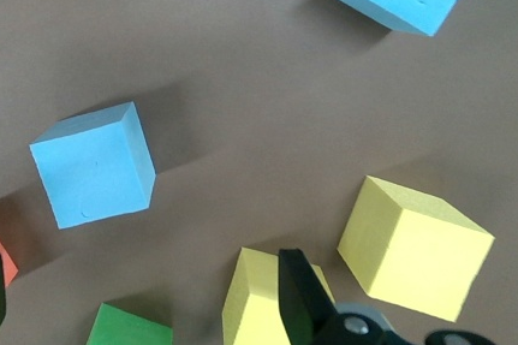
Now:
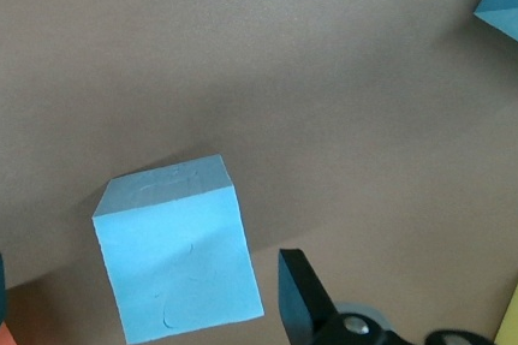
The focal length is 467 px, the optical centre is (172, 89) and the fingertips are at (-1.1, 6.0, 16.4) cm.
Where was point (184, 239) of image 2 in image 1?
[92, 158]
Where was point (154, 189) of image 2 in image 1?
[77, 126]
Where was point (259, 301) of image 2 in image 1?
[145, 199]
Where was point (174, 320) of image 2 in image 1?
[89, 212]
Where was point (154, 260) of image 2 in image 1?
[72, 172]
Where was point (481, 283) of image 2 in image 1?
[333, 191]
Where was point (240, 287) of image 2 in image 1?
[131, 190]
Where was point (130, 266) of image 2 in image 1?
[57, 176]
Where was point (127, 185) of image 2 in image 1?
[63, 124]
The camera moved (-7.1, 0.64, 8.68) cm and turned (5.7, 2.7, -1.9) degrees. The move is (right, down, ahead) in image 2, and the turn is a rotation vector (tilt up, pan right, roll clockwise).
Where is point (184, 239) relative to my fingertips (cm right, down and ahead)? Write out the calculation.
Match in image 1: (92, 158)
Lens distortion: small
Corrected for the turn = (92, 158) rotated by (-5.7, -2.7, 1.9) degrees = (64, 204)
Shift in x = 64 - 184 = -120 px
Pixels from centre = 64 - 172 = -108 px
Depth = (focal length × move right - pixels from centre × move ahead) / shift = (467 × (-7.1) - (-108) × 8.68) / (-120) = (-3315.7 - (-937.44)) / (-120) = -2378.26 / (-120) = 19.8 cm
Right of the camera = (x - centre x) × depth / focal length = (184 - 172) × 19.8 / 467 = 0.5 cm
Down from the camera = (y - centre y) × depth / focal length = (239 - 89) × 19.8 / 467 = 6.4 cm
From the fingertips = (right, down, depth) - fingertips = (0.5, 6.4, 19.8) - (-1.1, 6.0, 16.4) = (1.6, 0.4, 3.4) cm
Is that point where the fingertips would close? no
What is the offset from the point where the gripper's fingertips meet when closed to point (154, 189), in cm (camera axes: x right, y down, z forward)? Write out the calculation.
Match in image 1: (77, 126)
Lens distortion: small
Corrected for the turn = (77, 126) rotated by (-5.7, -2.7, 1.9) degrees = (50, 170)
Shift in x = 50 - 154 = -104 px
Pixels from centre = 50 - 172 = -122 px
Depth = (focal length × move right - pixels from centre × move ahead) / shift = (467 × (-7.1) - (-122) × 8.68) / (-104) = (-3315.7 - (-1058.96)) / (-104) = -2256.74 / (-104) = 21.7 cm
Right of the camera = (x - centre x) × depth / focal length = (154 - 172) × 21.7 / 467 = -0.8 cm
Down from the camera = (y - centre y) × depth / focal length = (189 - 89) × 21.7 / 467 = 4.6 cm
From the fingertips = (right, down, depth) - fingertips = (-0.8, 4.6, 21.7) - (-1.1, 6.0, 16.4) = (0.3, -1.4, 5.3) cm
Is that point where the fingertips would close? no
